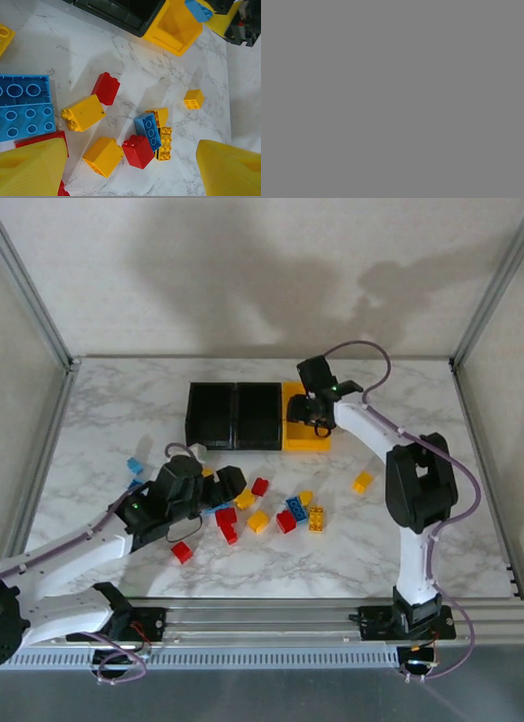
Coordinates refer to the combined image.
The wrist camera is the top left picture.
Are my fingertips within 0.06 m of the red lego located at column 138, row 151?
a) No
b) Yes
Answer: a)
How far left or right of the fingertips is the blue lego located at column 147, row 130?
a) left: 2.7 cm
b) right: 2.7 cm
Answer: b)
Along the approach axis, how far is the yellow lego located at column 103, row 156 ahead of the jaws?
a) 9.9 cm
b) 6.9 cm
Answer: b)
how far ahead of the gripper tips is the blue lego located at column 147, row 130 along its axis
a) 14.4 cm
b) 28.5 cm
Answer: a)
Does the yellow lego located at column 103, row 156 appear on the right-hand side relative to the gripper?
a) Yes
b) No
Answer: b)
